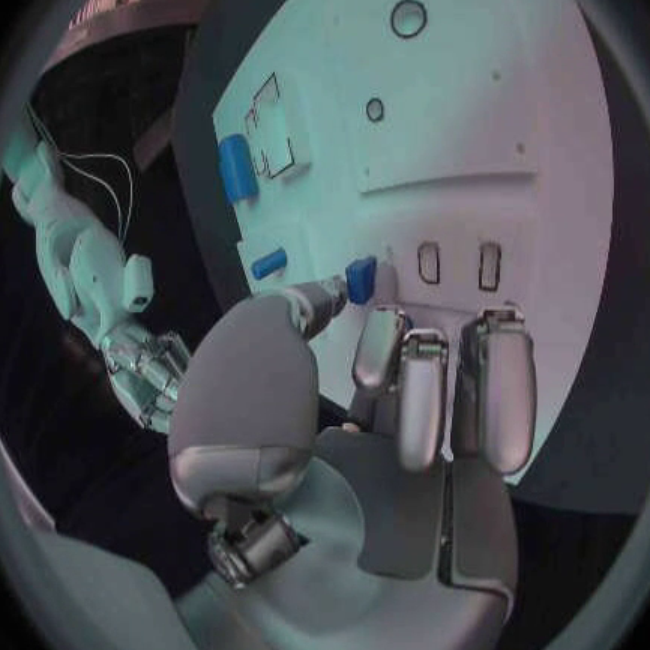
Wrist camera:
The picture puts the spot at pixel x=285, y=134 at a depth of 137 mm.
The spot at pixel x=245, y=123 has a depth from the camera of 174 mm.
The camera sees the spot at pixel x=331, y=182 at a depth of 144 mm.
Between the spot at pixel x=315, y=149 and the spot at pixel x=281, y=189, the one that comes first in depth is the spot at pixel x=315, y=149.
The direct distance between the spot at pixel x=448, y=308 and the spot at pixel x=281, y=189 works out to 172 mm.
